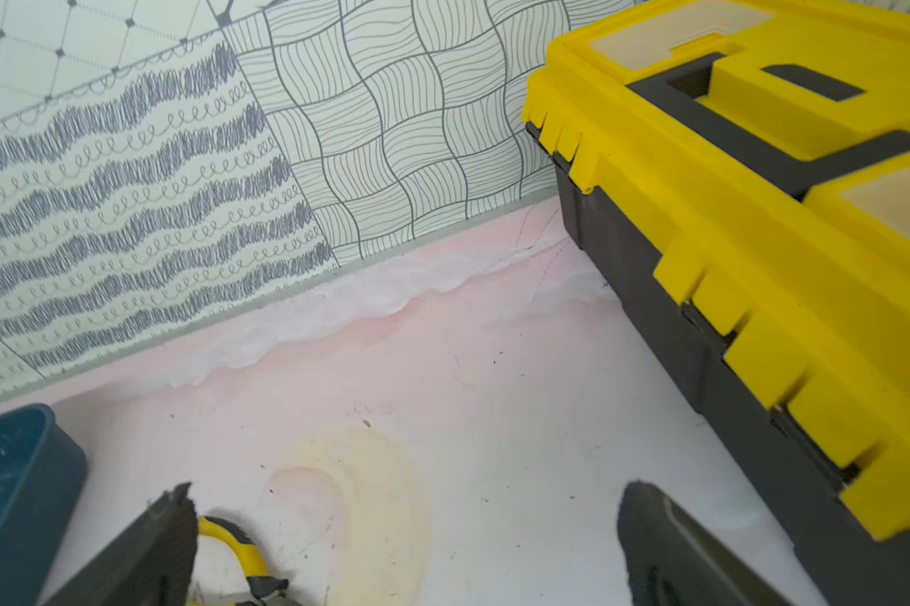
How far does the TCP still need to travel forward to reach the level of the storage box at [838, 106]? In centimetres, please. Answer: around 15.2cm
how far left right up down to get on the storage box at [838, 106]
In centimetres, please. Answer: 19.4cm to the right, 4.8cm up
